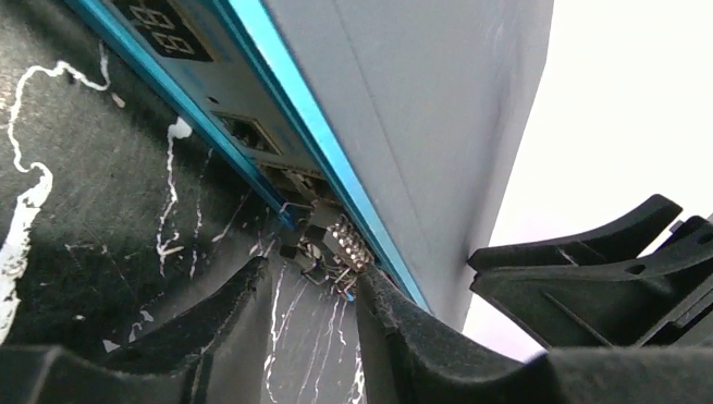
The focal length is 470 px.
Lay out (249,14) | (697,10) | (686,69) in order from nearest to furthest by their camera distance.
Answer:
1. (249,14)
2. (697,10)
3. (686,69)

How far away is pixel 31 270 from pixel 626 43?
750mm

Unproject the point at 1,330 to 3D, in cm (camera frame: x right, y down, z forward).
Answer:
(-6.9, 2.5, 8.4)

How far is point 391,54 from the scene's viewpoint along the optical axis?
0.116 metres

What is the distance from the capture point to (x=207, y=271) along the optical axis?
139mm

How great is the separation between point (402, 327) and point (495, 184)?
28.1cm

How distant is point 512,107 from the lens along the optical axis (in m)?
0.335

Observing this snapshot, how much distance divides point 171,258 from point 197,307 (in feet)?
0.096

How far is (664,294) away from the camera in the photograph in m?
0.246

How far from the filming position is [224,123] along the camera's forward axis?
114 millimetres

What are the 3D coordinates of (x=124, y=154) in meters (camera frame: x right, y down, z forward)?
(-0.052, -0.011, 0.102)

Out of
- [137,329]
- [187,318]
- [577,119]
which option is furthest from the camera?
[577,119]

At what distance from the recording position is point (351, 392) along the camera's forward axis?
300mm

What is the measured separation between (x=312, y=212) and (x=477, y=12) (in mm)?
105

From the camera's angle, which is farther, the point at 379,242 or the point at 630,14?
the point at 630,14

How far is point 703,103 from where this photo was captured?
746mm

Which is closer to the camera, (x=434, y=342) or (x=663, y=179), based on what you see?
(x=434, y=342)

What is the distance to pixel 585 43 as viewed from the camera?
68.8 centimetres

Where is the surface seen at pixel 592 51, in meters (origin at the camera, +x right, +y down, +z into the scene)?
(0.336, -0.214, 0.702)

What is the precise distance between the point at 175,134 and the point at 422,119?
0.076 m

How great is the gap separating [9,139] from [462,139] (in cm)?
17.2

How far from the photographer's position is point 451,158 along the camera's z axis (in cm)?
19.9

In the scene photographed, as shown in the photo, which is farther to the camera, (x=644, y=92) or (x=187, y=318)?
(x=644, y=92)
